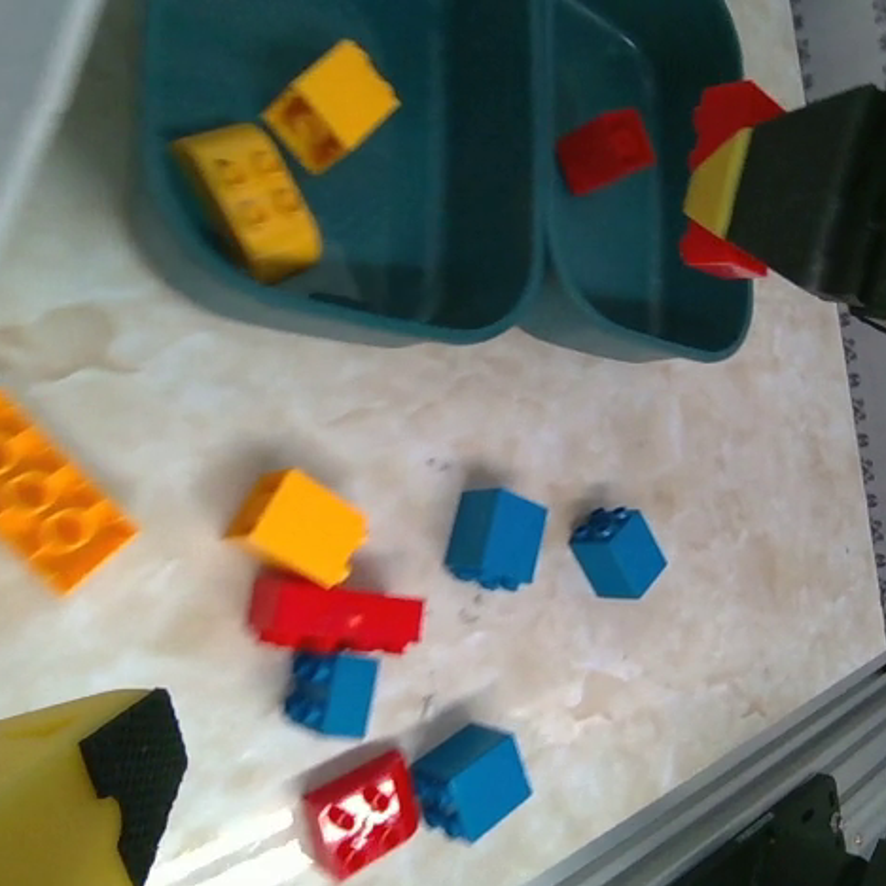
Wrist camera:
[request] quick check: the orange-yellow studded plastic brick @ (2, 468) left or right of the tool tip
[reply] Left
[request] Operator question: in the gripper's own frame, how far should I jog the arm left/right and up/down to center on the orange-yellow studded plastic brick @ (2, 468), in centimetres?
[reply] 16.7 centimetres left and 3.2 centimetres down
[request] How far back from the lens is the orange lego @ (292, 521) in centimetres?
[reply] 28.1 centimetres
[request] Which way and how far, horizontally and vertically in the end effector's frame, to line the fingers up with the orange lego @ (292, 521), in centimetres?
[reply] 9.2 centimetres left and 7.2 centimetres down
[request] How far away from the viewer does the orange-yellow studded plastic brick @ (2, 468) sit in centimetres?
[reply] 23.1 centimetres
